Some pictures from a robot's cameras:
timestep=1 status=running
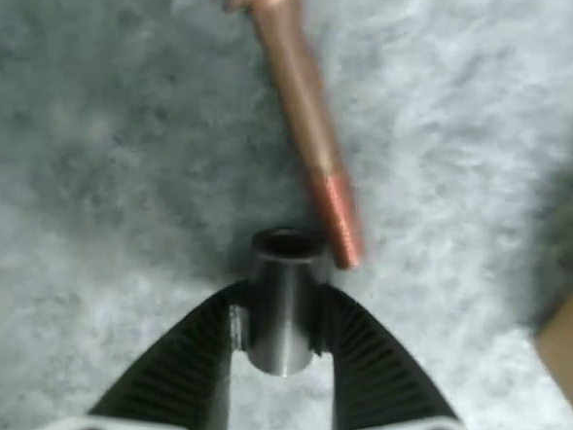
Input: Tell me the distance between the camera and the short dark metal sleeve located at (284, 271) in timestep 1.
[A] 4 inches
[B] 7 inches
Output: A
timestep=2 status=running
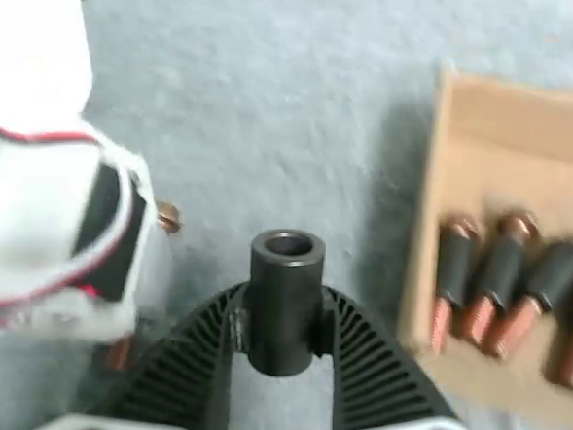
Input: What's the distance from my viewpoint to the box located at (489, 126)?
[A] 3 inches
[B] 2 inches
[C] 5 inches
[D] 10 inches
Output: D
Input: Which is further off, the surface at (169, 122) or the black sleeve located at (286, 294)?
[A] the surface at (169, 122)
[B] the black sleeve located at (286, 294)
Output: A
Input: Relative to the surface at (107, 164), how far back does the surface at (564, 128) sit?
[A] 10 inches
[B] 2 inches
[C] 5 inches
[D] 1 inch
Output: C
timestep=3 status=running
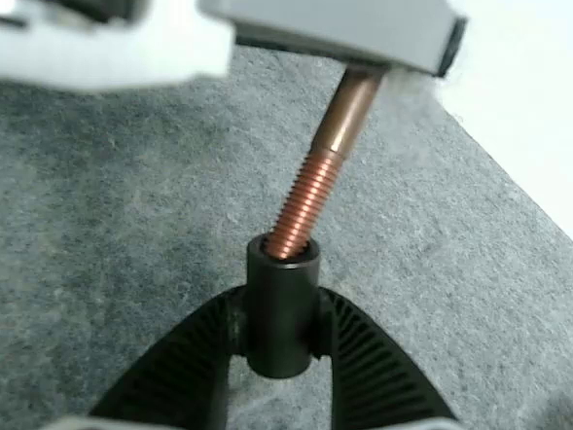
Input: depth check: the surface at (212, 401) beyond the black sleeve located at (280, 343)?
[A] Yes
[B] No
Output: B
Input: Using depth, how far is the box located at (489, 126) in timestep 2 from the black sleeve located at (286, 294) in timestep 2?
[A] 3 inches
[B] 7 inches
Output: B
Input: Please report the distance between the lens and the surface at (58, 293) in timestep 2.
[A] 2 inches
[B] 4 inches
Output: B
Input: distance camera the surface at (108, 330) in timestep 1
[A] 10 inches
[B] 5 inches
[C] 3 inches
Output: B
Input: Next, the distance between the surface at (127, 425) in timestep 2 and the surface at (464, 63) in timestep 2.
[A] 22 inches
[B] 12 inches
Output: B
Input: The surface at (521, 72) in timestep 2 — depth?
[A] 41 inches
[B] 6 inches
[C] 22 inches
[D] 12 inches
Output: D
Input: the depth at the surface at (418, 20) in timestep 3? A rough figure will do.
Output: 3 inches.
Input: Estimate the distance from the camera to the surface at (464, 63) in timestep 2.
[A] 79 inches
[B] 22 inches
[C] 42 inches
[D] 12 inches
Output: D
